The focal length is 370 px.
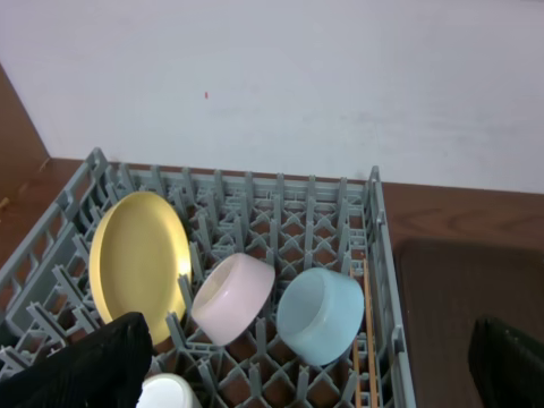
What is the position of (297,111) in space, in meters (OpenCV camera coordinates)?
(0.047, -0.165, 0.658)

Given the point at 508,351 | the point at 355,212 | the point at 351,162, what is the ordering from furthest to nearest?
1. the point at 351,162
2. the point at 355,212
3. the point at 508,351

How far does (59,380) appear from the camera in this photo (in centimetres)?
6.6

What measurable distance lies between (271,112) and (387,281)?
1.193 feet

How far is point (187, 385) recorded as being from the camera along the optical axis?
35.5 cm

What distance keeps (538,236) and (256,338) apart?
0.539 meters

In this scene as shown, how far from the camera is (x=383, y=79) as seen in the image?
0.594 meters

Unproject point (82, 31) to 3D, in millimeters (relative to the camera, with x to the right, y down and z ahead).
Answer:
(-304, -279, 619)

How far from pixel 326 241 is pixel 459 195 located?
309mm

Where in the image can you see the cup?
[167, 393]

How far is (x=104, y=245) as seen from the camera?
0.402m

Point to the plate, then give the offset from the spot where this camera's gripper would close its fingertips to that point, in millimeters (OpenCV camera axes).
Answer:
[139,261], offset (-171, 38, 381)

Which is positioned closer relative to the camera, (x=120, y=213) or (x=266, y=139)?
(x=120, y=213)

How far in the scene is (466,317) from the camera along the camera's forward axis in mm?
515

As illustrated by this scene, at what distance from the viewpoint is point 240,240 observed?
59.9 cm

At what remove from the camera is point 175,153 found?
0.761 meters

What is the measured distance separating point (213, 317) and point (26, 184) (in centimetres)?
54.7

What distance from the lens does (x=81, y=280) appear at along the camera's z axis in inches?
22.38

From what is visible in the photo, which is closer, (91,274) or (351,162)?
(91,274)
